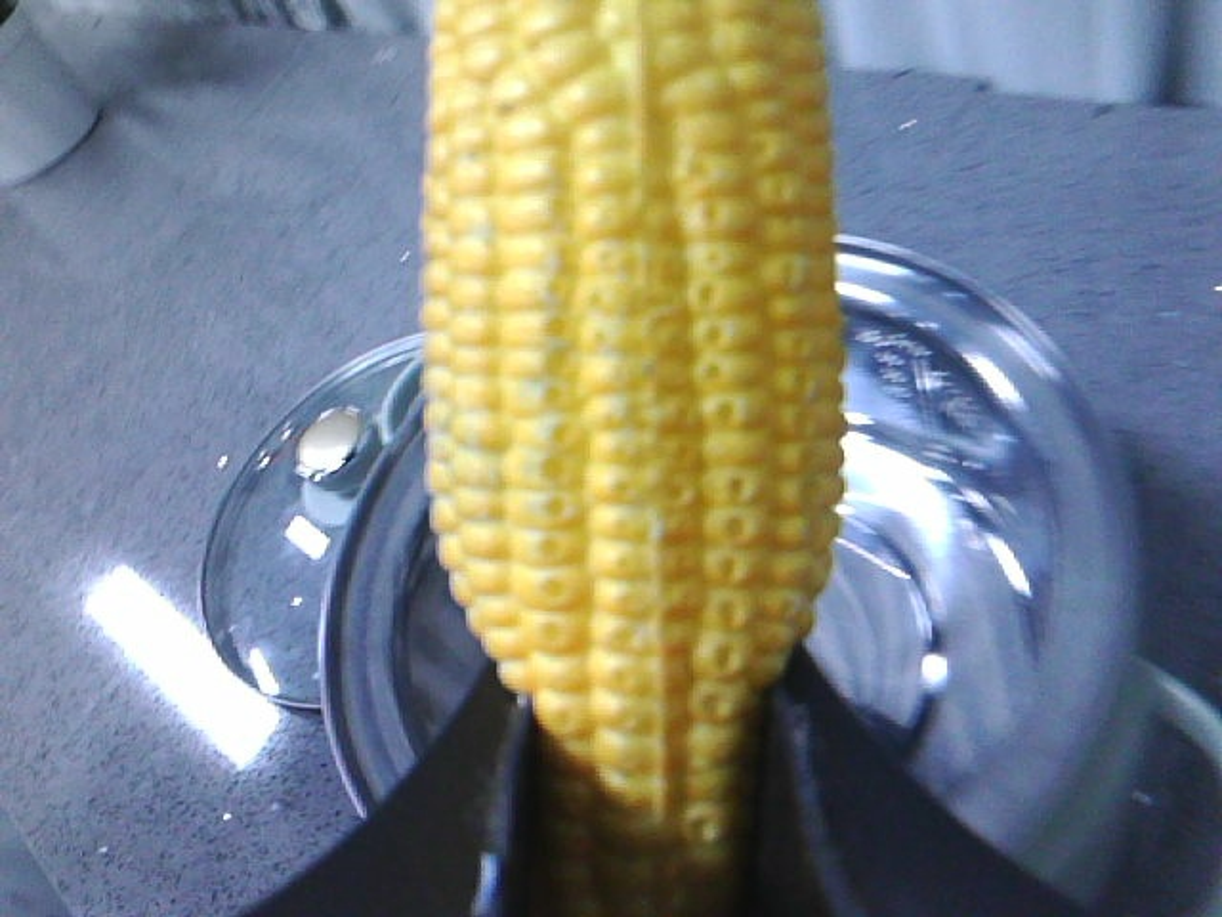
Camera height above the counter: 14 inches.
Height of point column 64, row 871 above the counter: 0 inches.
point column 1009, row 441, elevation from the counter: 5 inches.
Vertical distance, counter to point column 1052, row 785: 5 inches.
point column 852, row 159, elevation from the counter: 0 inches.
